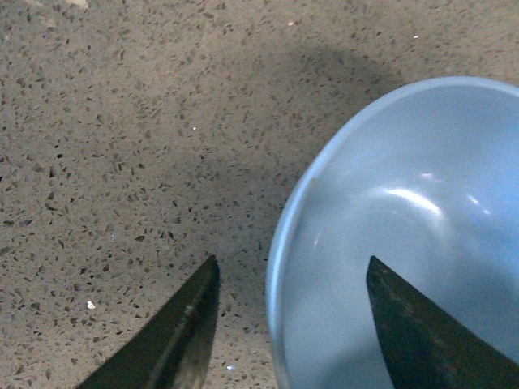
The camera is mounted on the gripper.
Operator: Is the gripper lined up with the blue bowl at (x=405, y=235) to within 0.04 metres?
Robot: No
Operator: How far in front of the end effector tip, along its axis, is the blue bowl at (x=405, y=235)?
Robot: ~0.037 metres
